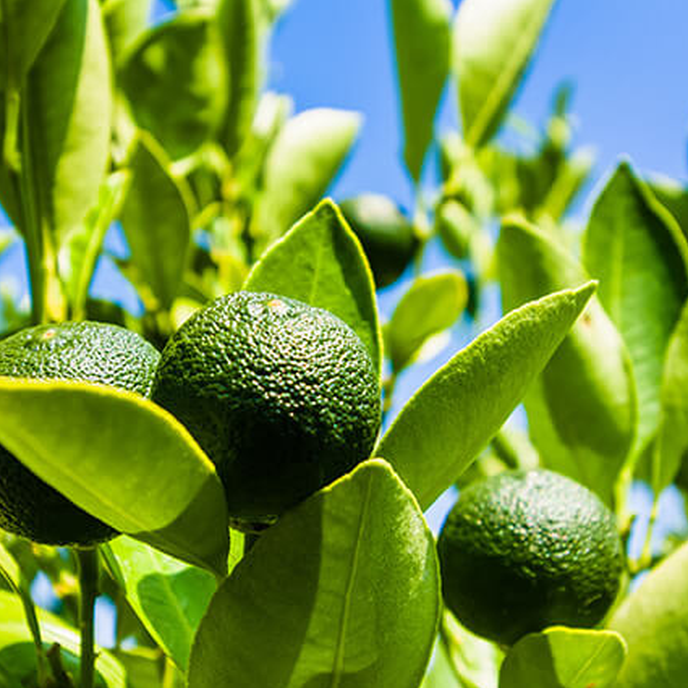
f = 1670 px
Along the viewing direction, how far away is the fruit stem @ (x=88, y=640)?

288 millimetres

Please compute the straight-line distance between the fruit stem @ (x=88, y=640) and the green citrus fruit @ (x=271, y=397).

62 millimetres

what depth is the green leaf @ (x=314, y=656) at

252 millimetres

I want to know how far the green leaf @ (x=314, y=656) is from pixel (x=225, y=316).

55 millimetres

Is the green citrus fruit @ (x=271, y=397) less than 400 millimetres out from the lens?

yes

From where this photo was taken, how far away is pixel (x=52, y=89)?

370 millimetres

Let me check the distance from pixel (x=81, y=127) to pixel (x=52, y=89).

10 millimetres

